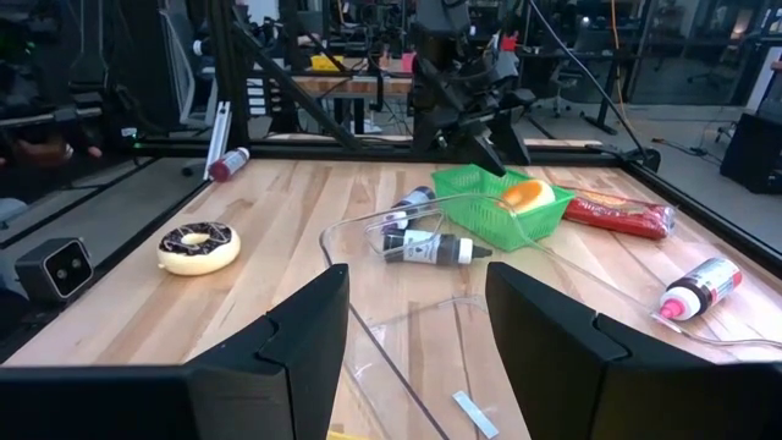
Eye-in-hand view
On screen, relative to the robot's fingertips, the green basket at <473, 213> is higher.
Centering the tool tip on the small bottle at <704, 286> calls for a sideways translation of 0.28 m right.
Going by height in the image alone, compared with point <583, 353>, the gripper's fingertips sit higher.
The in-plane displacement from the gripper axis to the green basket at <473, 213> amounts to 0.09 m right and 0.11 m down.
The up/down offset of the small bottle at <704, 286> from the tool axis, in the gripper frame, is 0.13 m down.
